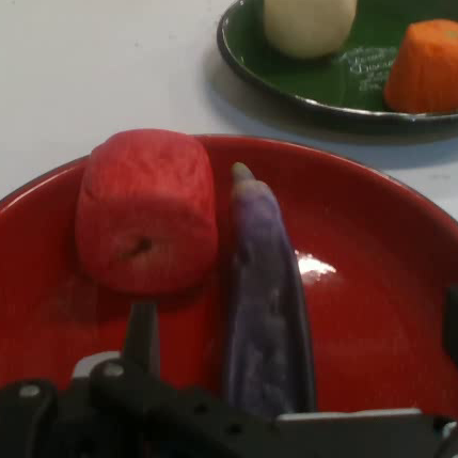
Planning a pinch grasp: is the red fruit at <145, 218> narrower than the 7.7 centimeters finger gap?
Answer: Yes.
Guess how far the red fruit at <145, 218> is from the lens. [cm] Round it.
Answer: 27
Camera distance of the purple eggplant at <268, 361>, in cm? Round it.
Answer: 24
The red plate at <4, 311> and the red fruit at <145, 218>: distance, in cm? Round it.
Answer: 8
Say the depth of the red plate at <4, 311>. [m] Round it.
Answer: 0.29
